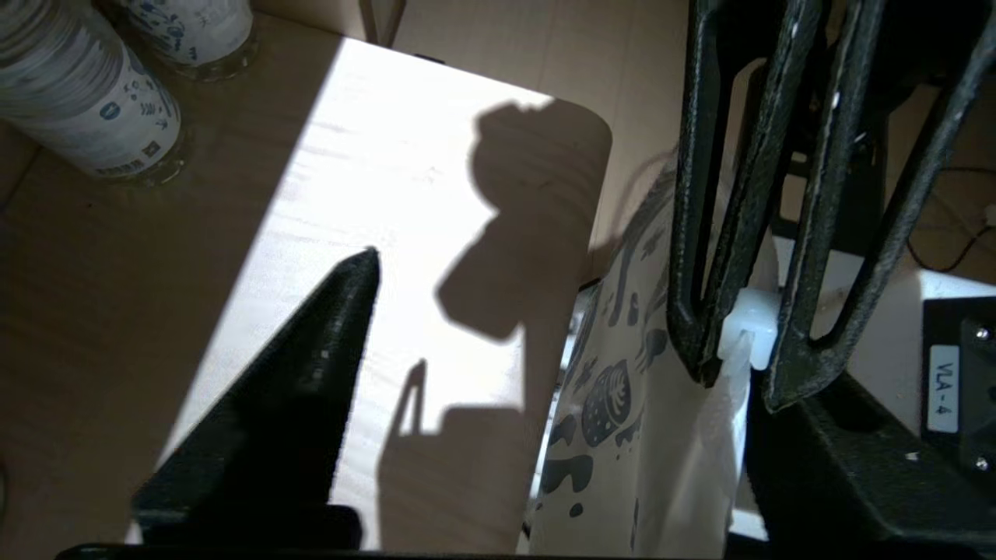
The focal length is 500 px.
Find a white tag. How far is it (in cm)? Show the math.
Location: (943, 390)
Edge pixels: (942, 432), (945, 344)
Size in the image = √((945 − 942)² + (432 − 344)²) = 88 px
True size ≈ 4.0 cm
Depth = focal length × true size ÷ size in the image = 500 × 4.0 ÷ 88 = 22.7 cm
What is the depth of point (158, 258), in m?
0.301
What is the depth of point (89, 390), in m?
0.276
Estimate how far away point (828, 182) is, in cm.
6.7
